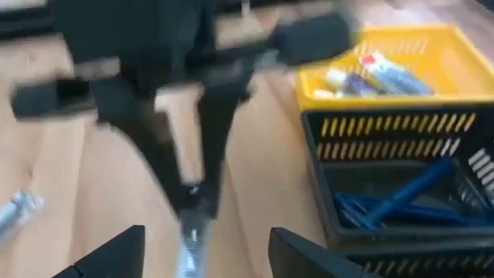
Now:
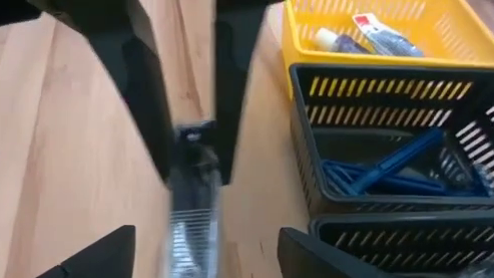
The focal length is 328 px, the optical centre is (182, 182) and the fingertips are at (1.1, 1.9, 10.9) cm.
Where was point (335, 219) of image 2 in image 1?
[347, 251]
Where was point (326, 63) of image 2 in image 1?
[334, 108]
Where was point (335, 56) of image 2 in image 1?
[342, 101]
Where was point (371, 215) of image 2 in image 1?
[379, 247]
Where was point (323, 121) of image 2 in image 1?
[337, 157]
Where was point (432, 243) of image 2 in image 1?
[443, 269]
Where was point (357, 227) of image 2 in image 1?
[368, 258]
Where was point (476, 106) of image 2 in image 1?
[483, 136]
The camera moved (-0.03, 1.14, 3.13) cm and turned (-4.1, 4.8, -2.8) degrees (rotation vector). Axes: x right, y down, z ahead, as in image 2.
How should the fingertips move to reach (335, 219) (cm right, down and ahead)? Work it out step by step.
Match in image 1: (347, 251)
Lens distortion: small
Corrected for the turn = (347, 251) rotated by (4.1, -4.8, 2.8) degrees = (309, 232)
Shift in x = 309 - 335 = -26 px
Pixels from centre = 309 - 182 = 127 px
Depth = (focal length × move right - pixels from centre × move ahead) / shift = (328 × (-0.03) - 127 × 3.13) / (-26) = (-9.84 - 397.51) / (-26) = -407.35 / (-26) = 15.7 cm
Right of the camera = (x - centre x) × depth / focal length = (335 - 182) × 15.7 / 328 = 7.3 cm
Down from the camera = (y - centre y) × depth / focal length = (219 - 182) × 15.7 / 328 = 1.8 cm
Offset = (right, down, depth) - fingertips = (7.3, 1.8, 15.7) - (1.1, 1.9, 10.9) = (6.2, -0.1, 4.8) cm
Would the fingertips close on that exact spot? no
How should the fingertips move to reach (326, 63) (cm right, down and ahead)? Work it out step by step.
Match in image 1: (334, 108)
Lens distortion: small
Corrected for the turn = (334, 108) rotated by (4.1, -4.8, 2.8) degrees = (308, 93)
Shift in y = 93 - 63 = 30 px
Pixels from centre = 93 - 182 = -89 px
Depth = (focal length × move down - pixels from centre × move ahead) / shift = (328 × 1.14 - (-89) × 3.13) / 30 = (373.92 - (-278.57)) / 30 = 652.49 / 30 = 21.7 cm
Right of the camera ≈ 9.7 cm
Down from the camera ≈ -8.0 cm
Offset = (right, down, depth) - fingertips = (9.7, -8.0, 21.7) - (1.1, 1.9, 10.9) = (8.6, -9.9, 10.8) cm
Would the fingertips close on that exact spot? no
